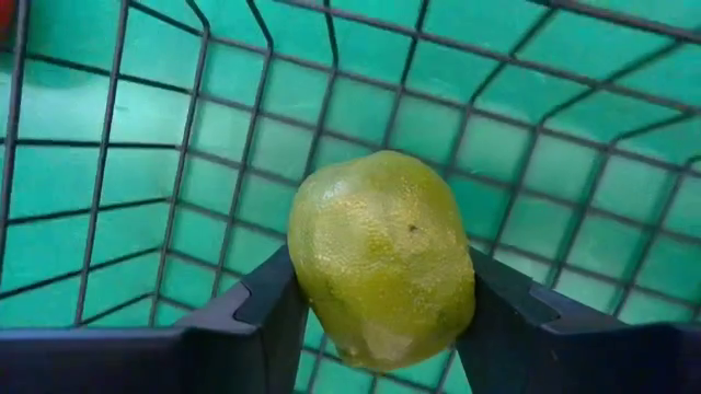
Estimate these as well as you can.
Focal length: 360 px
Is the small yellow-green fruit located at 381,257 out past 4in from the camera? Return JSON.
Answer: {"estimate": false}
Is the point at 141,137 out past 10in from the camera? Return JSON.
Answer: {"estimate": false}
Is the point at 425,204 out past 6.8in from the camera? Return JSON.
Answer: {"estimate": false}
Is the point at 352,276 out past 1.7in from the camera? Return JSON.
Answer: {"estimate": true}
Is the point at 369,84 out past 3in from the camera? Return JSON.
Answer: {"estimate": true}
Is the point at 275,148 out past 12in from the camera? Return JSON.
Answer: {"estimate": false}
